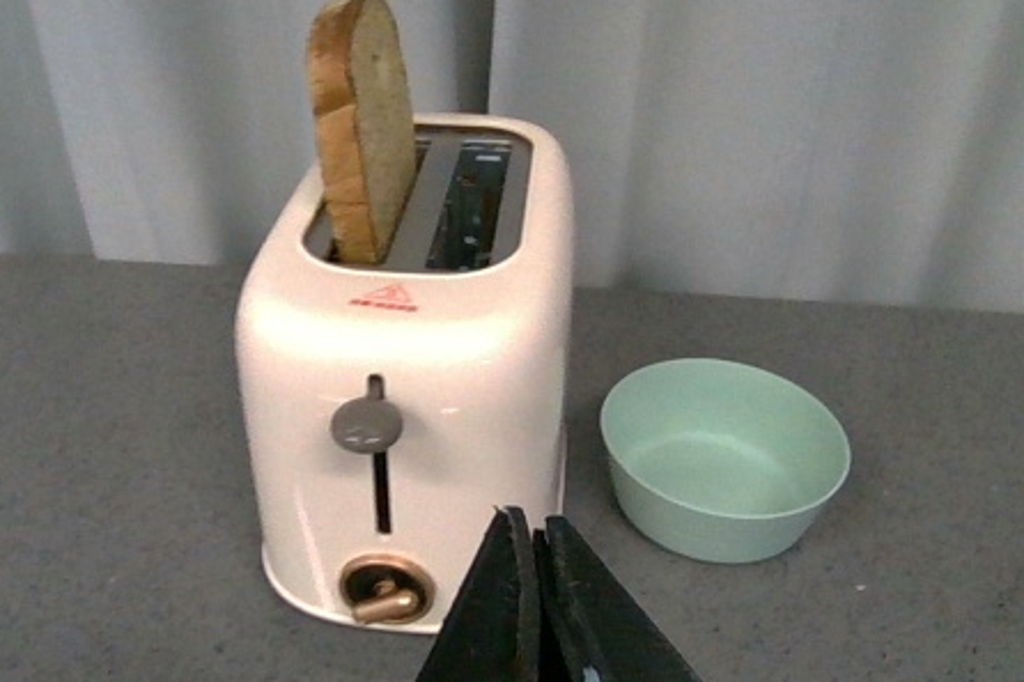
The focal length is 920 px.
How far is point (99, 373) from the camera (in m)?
0.571
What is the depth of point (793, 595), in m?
0.419
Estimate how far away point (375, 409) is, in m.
0.304
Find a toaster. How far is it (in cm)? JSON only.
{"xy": [400, 412], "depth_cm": 30.6}
